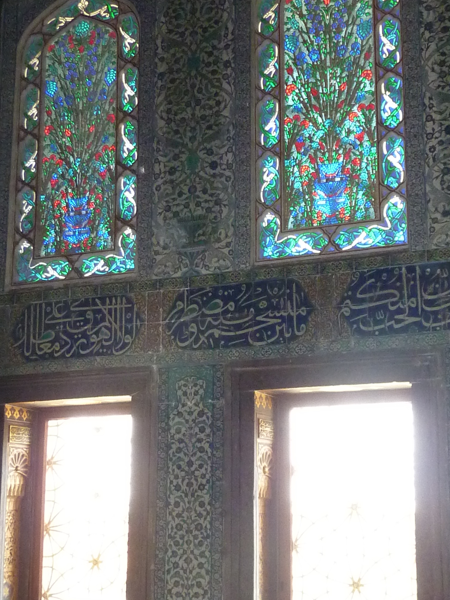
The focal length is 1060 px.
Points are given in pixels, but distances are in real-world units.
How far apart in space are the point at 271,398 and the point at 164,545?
101cm

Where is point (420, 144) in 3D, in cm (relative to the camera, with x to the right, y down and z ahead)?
(107, -85, 578)

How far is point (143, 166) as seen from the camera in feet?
21.4

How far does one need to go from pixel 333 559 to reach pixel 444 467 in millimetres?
858

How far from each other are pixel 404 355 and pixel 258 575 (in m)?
1.42

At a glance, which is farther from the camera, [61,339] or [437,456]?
[61,339]

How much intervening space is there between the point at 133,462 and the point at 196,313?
3.03 ft

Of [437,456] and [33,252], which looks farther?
[33,252]

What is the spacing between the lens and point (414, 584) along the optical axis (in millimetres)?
5450

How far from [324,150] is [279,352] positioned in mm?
1201

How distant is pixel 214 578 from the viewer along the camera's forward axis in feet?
18.7

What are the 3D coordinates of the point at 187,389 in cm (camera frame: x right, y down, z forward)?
(-21, 51, 602)

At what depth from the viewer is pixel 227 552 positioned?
18.7 ft

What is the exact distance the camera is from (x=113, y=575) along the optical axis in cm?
619

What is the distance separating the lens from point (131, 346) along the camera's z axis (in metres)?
6.23

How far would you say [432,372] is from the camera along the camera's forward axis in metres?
5.43

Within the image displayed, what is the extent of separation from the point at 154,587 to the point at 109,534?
0.52 meters

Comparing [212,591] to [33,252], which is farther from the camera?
[33,252]

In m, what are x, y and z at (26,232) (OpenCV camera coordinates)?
(-1.24, -0.42, 6.80)

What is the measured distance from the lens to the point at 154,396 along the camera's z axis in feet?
20.0

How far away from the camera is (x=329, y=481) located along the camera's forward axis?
5.80 metres
